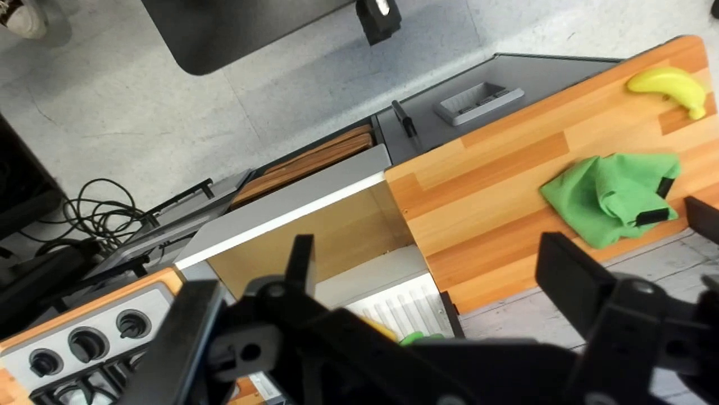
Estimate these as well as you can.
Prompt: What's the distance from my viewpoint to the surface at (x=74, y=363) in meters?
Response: 0.616 meters.

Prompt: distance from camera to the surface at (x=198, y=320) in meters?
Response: 0.099 meters.

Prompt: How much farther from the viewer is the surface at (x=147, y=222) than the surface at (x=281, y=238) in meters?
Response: 0.424 meters.

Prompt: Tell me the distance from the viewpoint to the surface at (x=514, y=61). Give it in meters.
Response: 0.821 meters.

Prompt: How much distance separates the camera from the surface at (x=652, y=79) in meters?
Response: 0.466 meters.

